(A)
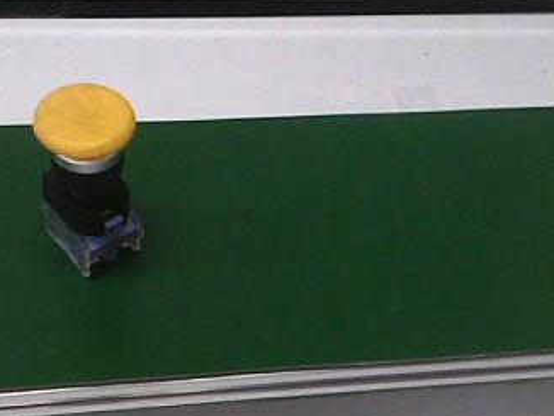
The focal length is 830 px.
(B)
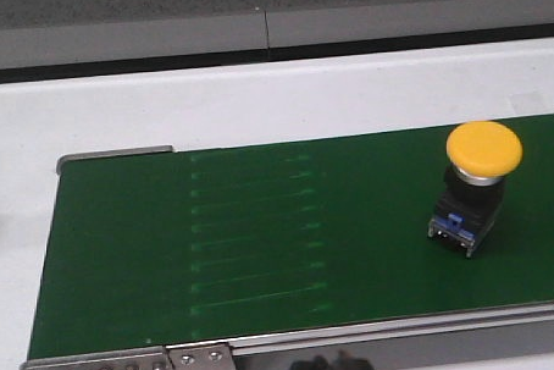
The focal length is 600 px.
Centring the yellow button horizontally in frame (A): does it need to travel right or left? right
